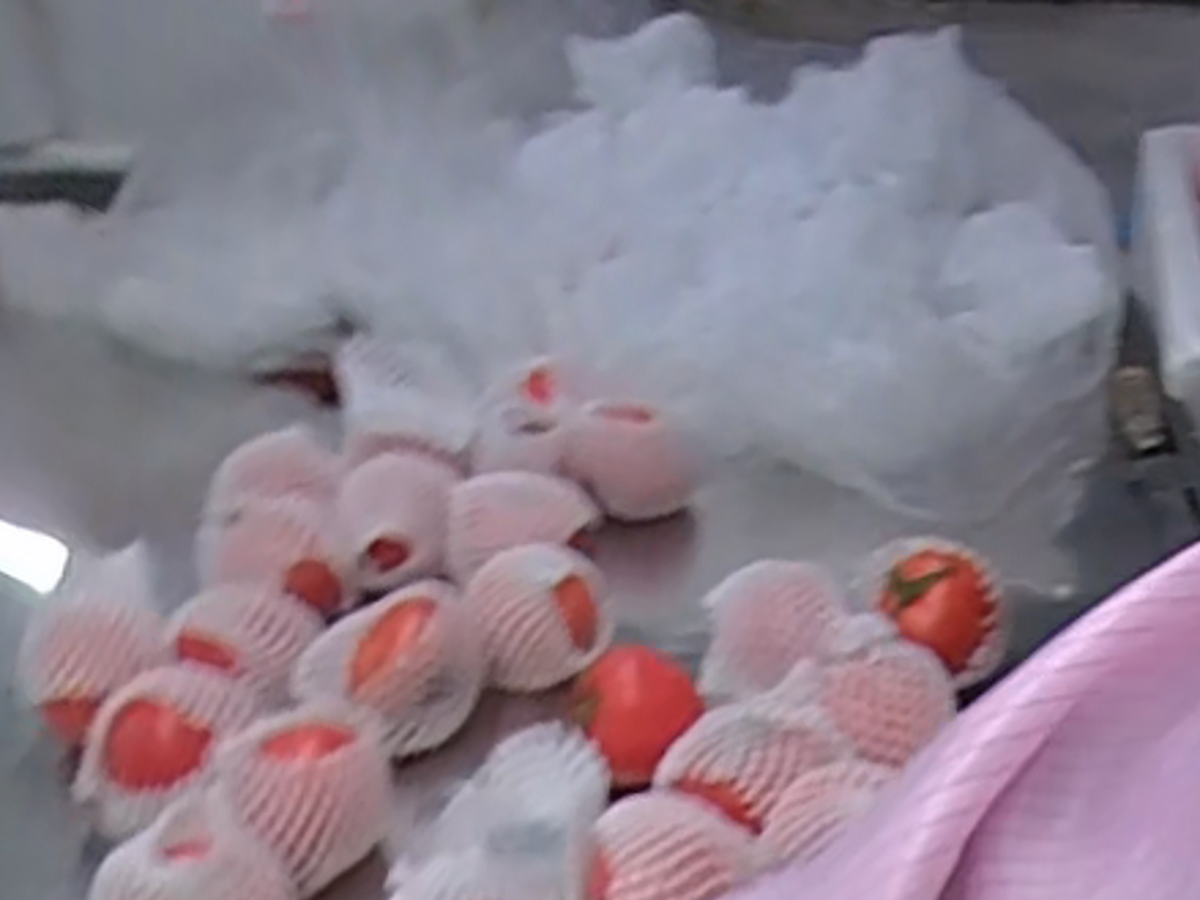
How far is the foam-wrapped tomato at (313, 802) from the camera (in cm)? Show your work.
Endpoints: (261, 719), (363, 858)
True size: about 7.7 cm
Size in the image = sqrt((363 - 261)^2 + (858 - 719)^2) = 172 px
Focal length: about 1530 px
Depth = focal length * true size / size in the image = 1530 * 7.7 / 172 = 68.5 cm
